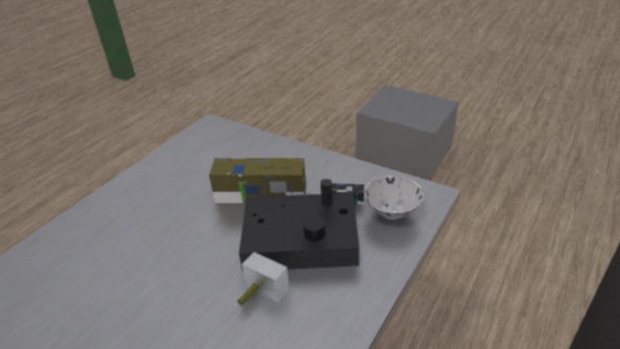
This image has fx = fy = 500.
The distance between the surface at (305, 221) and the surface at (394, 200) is 21.3 cm.
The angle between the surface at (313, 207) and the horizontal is 0 degrees.
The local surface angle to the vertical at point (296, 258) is 0 degrees.
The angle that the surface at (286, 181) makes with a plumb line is 0 degrees.
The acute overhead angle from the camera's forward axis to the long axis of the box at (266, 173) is 85 degrees.
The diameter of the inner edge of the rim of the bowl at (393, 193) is 10.7 cm.
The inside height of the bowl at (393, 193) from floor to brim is 4.4 cm.
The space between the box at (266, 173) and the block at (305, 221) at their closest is 2.7 cm.
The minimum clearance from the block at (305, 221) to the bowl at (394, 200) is 2.0 cm.
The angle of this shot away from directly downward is 53 degrees.
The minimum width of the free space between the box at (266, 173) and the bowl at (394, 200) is 11.8 cm.
